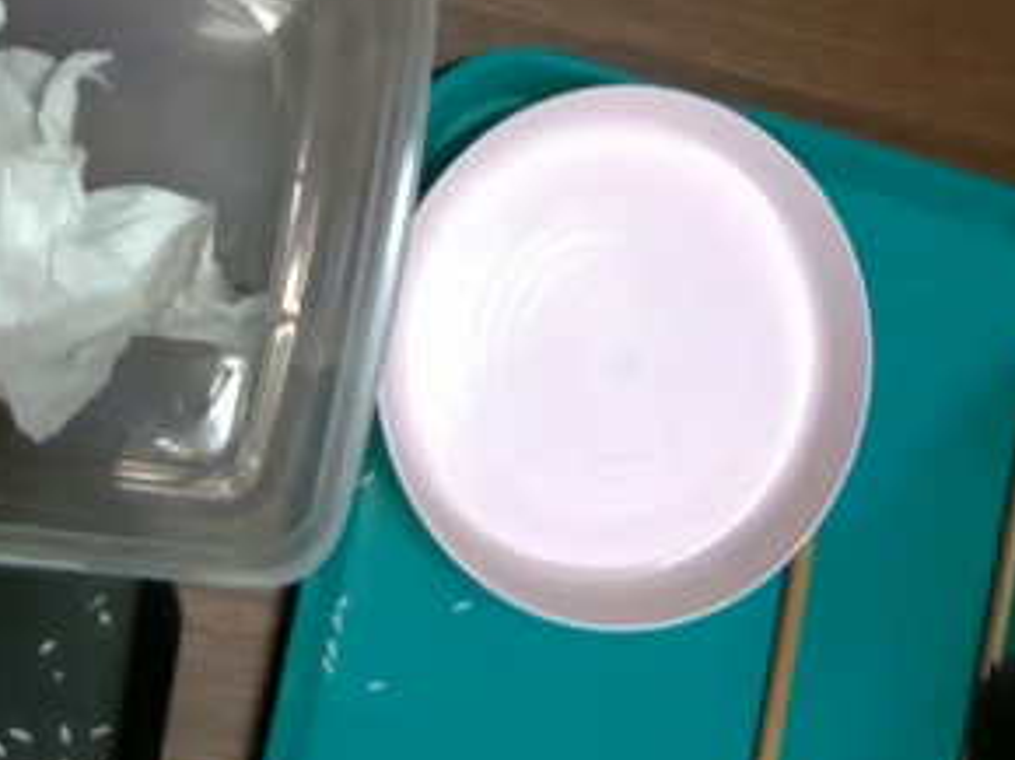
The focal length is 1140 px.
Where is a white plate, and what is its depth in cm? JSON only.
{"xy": [628, 369], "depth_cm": 40.8}
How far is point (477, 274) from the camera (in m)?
0.391
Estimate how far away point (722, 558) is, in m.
0.413
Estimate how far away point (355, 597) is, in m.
0.383
